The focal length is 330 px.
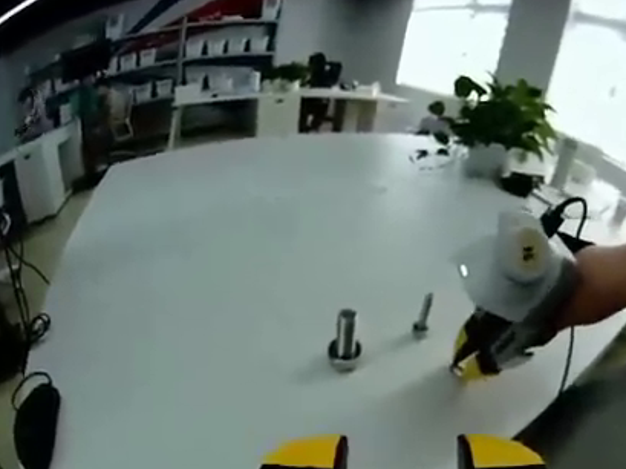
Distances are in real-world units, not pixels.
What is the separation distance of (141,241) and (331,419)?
0.467 meters

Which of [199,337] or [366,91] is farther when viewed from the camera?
[366,91]

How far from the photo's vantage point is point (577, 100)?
1882 millimetres

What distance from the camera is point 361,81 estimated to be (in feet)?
15.863

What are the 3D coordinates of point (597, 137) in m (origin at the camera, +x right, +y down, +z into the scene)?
(2.173, -0.938, 1.795)

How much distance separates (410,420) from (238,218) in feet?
1.539

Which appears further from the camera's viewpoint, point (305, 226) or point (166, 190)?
point (166, 190)

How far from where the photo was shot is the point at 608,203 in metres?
1.011

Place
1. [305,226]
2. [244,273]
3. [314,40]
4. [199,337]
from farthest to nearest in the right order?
[314,40] → [305,226] → [244,273] → [199,337]

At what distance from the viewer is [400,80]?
13.395 ft

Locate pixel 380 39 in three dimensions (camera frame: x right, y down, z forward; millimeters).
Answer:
(797, -3035, 4282)

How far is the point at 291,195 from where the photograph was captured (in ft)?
2.317

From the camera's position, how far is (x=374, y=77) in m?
4.551

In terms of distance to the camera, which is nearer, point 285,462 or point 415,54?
point 285,462

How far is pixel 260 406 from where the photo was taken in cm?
27.8

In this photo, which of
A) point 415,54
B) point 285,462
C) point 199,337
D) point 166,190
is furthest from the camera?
point 415,54

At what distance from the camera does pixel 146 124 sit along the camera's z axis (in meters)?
4.450

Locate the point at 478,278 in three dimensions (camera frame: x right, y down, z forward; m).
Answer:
(0.112, 0.028, 0.199)

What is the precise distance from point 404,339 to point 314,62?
163.10 inches

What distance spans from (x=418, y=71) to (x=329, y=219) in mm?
4010

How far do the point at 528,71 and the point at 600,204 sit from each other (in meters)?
1.950

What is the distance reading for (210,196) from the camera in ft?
2.304

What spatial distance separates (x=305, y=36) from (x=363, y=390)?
5.594m
